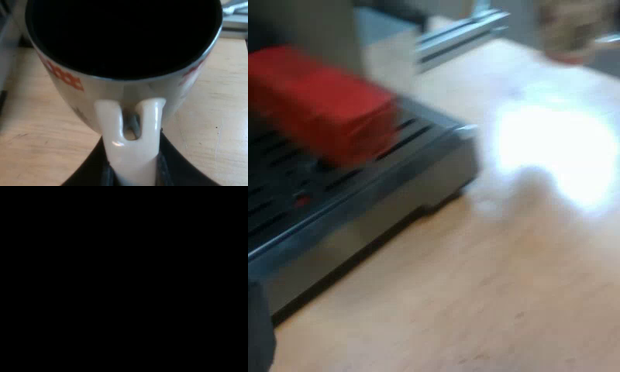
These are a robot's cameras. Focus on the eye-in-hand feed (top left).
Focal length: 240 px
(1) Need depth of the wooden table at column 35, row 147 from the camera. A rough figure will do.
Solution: 0.25 metres
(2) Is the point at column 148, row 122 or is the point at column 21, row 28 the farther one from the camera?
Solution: the point at column 21, row 28
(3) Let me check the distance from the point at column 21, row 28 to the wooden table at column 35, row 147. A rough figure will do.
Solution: 0.16 metres
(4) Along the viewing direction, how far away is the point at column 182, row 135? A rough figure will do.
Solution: 0.26 metres
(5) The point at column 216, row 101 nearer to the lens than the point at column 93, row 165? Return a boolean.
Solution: false
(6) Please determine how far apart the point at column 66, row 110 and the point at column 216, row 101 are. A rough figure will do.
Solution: 0.18 metres
